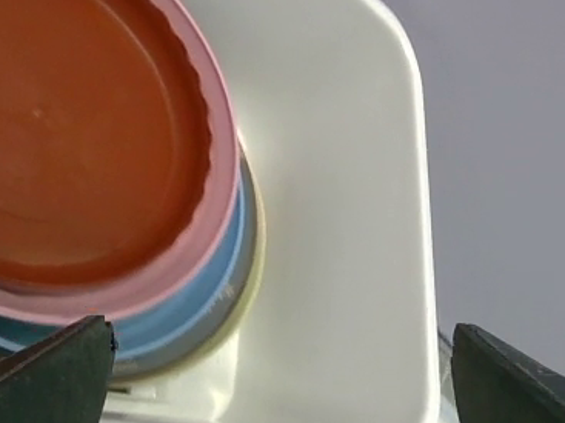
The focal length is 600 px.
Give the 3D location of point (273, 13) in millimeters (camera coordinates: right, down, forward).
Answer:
(-5, -123, 387)

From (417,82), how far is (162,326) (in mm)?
227

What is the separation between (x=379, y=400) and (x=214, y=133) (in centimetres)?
17.5

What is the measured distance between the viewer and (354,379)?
34.8 cm

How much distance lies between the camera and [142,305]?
0.283 meters

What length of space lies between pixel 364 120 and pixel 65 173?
20.5 centimetres

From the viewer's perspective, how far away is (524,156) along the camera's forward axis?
470 mm

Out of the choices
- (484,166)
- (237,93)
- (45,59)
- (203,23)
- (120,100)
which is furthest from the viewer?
(484,166)

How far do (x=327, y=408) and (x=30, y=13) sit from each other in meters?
0.259

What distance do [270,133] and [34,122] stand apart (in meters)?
0.207

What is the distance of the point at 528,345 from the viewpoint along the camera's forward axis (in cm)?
64.5

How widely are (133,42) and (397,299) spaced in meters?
0.204

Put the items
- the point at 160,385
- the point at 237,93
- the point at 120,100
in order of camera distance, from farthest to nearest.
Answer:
1. the point at 237,93
2. the point at 160,385
3. the point at 120,100

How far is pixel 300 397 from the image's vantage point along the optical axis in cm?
36.8

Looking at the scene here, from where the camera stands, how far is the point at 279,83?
17.26 inches

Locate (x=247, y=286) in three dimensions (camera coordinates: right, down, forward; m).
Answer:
(-0.022, 0.048, 0.378)

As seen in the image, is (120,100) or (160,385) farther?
(160,385)

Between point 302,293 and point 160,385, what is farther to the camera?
point 302,293

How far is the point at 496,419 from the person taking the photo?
0.108m

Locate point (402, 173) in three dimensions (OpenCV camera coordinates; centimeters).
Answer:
(7.5, -2.4, 37.9)

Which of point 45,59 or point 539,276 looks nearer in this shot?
point 45,59

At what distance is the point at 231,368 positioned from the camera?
1.335ft

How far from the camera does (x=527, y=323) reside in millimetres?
619
